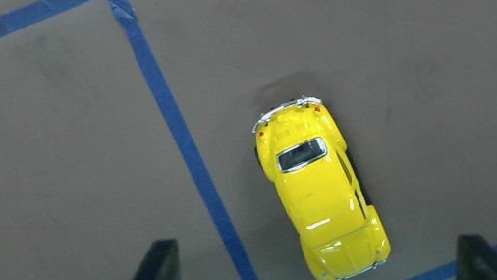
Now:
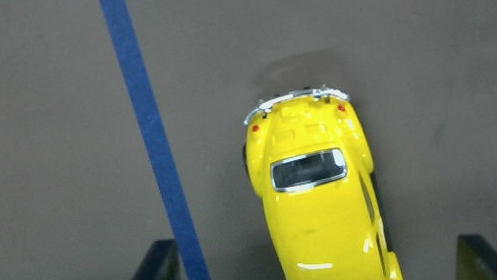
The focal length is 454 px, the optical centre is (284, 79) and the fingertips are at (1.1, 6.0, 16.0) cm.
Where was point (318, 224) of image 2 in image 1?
[314, 189]
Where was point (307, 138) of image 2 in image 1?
[298, 133]
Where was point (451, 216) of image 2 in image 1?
[407, 172]
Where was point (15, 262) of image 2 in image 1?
[98, 265]
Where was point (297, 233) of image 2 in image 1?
[301, 197]
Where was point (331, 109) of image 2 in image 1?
[311, 111]
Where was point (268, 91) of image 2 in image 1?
[266, 106]
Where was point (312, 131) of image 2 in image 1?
[300, 128]
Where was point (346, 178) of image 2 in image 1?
[327, 156]
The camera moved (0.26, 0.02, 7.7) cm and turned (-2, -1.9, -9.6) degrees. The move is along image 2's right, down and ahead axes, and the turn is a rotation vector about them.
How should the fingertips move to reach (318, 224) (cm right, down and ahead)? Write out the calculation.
Match in image 1: (314, 189)
Lens distortion: small
Corrected for the turn = (314, 189) rotated by (2, 1.9, 9.6) degrees = (311, 177)
Shift in y = 177 - 224 = -47 px
Pixels from centre = 177 - 79 = 98 px
Depth = (focal length * move down - pixels from centre * move ahead) / shift = (454 * 0.02 - 98 * 7.7) / (-47) = (9.08 - 754.6) / (-47) = -745.52 / (-47) = 15.9 cm
Right of the camera = (x - centre x) * depth / focal length = (318 - 284) * 15.9 / 454 = 1.2 cm
Down from the camera = (y - centre y) * depth / focal length = (224 - 79) * 15.9 / 454 = 5.1 cm
From the fingertips = (right, down, depth) - fingertips = (1.2, 5.1, 15.9) - (1.1, 6.0, 16.0) = (0.1, -0.9, -0.1) cm
Between the fingers? yes
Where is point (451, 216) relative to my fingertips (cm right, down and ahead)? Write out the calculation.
Match in image 1: (407, 172)
Lens distortion: small
Corrected for the turn = (407, 172) rotated by (2, 1.9, 9.6) degrees = (406, 177)
Shift in x = 406 - 451 = -45 px
Pixels from centre = 406 - 284 = 122 px
Depth = (focal length * move right - pixels from centre * move ahead) / shift = (454 * 0.26 - 122 * 7.7) / (-45) = (118.04 - 939.4) / (-45) = -821.36 / (-45) = 18.3 cm
Right of the camera = (x - centre x) * depth / focal length = (451 - 284) * 18.3 / 454 = 6.7 cm
Down from the camera = (y - centre y) * depth / focal length = (216 - 79) * 18.3 / 454 = 5.5 cm
From the fingertips = (right, down, depth) - fingertips = (6.7, 5.5, 18.3) - (1.1, 6.0, 16.0) = (5.6, -0.5, 2.3) cm
Between the fingers? no
